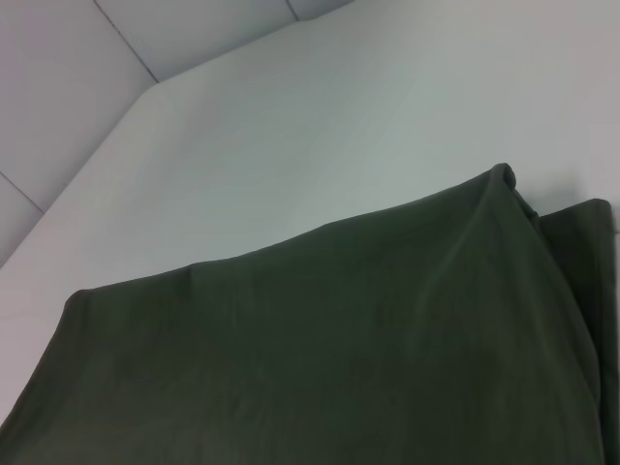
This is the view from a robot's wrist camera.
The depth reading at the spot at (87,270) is 738 millimeters.
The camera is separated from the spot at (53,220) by 947 millimeters.
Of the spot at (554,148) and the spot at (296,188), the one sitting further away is the spot at (296,188).
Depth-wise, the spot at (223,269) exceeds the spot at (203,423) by 137 millimeters.
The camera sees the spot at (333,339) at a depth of 419 millimeters.
